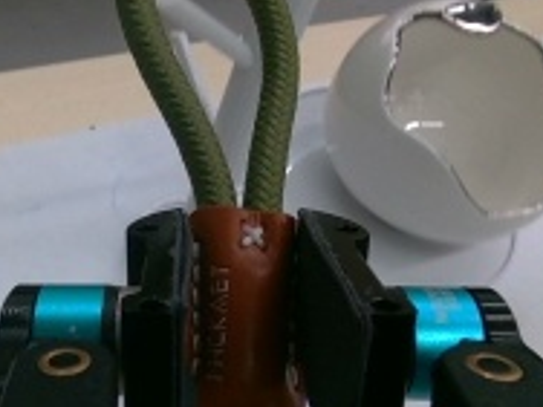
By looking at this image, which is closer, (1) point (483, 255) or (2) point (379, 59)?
(2) point (379, 59)

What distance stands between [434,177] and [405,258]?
0.07 metres

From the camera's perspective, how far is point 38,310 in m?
0.08

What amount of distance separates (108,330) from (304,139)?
0.33 metres

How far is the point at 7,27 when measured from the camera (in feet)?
4.46

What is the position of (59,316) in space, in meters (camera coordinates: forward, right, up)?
(0.079, -0.028, -0.015)

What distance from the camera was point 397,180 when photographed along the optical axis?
32.3cm

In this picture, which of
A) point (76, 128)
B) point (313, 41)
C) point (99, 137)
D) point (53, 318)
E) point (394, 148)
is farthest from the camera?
point (313, 41)

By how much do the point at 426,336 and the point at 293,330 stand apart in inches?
1.06

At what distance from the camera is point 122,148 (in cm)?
36.2

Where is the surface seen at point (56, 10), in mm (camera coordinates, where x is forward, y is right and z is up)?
(1452, -512, 460)

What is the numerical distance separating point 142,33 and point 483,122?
325 mm

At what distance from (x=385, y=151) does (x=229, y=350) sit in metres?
0.23

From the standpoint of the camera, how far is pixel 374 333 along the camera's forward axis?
7.7 centimetres

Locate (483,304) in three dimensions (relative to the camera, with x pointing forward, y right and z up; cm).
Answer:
(8.8, 2.8, -1.4)

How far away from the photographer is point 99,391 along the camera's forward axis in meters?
0.06

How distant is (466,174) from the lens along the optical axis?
39.1 cm

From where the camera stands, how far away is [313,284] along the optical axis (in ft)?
0.31

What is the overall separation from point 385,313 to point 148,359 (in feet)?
0.10

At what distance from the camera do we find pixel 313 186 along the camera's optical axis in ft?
1.23

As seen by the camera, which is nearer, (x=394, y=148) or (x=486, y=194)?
(x=394, y=148)

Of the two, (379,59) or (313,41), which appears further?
(313,41)

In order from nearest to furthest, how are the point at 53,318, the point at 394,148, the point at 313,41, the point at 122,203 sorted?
the point at 53,318
the point at 394,148
the point at 122,203
the point at 313,41
